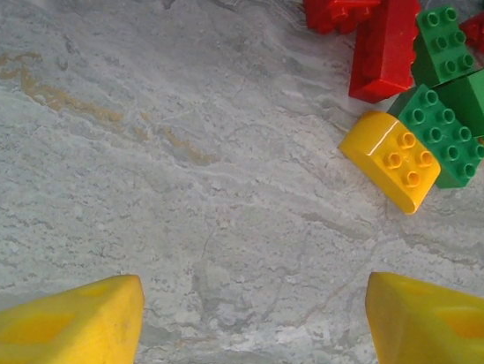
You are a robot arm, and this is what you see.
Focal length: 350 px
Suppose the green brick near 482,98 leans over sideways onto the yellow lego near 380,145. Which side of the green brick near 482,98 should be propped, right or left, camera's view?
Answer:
left
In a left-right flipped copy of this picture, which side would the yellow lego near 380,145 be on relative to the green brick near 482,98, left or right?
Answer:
right
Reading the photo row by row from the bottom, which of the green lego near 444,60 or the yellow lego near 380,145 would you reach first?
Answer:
the yellow lego
